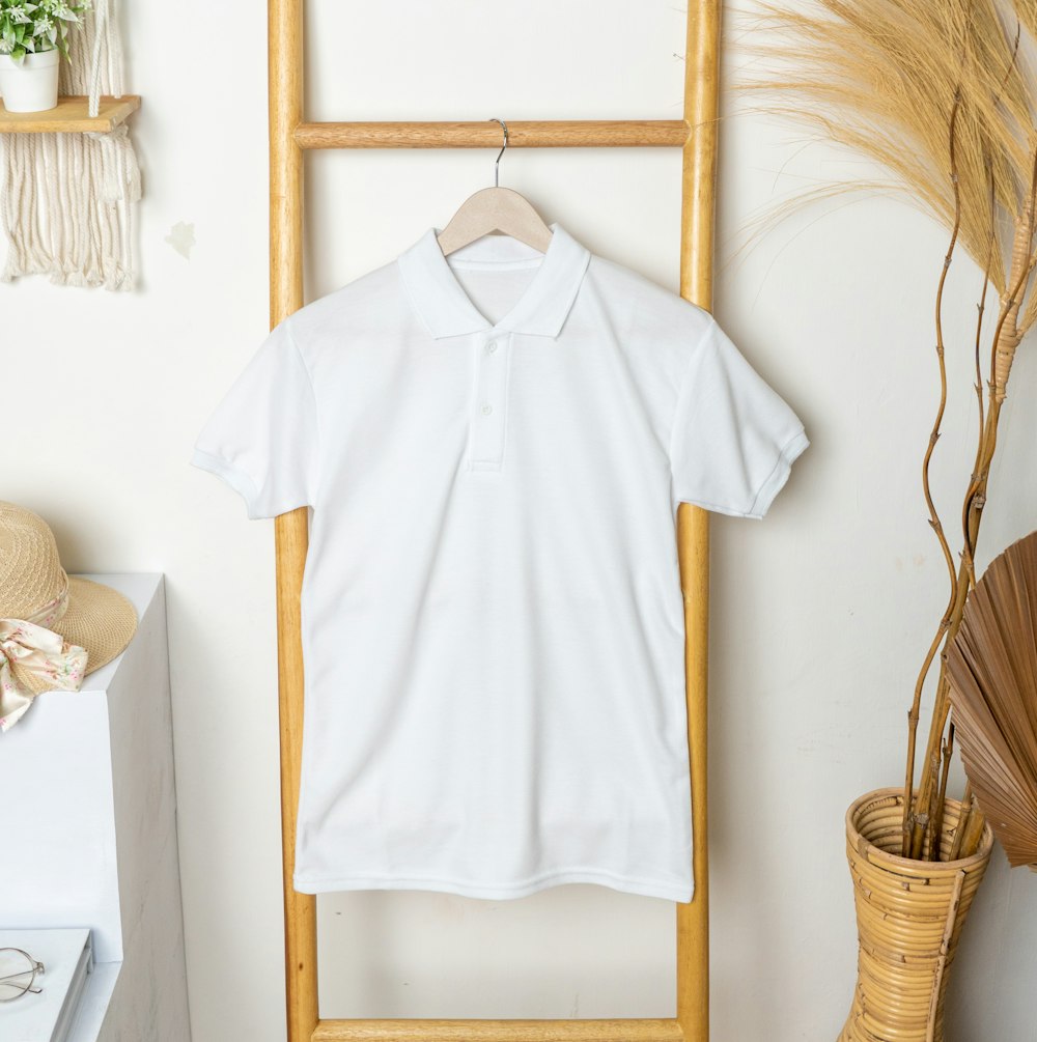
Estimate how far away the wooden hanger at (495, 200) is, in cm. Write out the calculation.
Edges: (498, 120), (447, 257)
Real size ≈ 14.2 cm
Size in pixels = √((498 − 447)² + (257 − 120)²) = 146 px
Focal length ≈ 1240 px
Depth = focal length × real size ÷ size in pixels = 1240 × 14.2 ÷ 146 = 120.6 cm
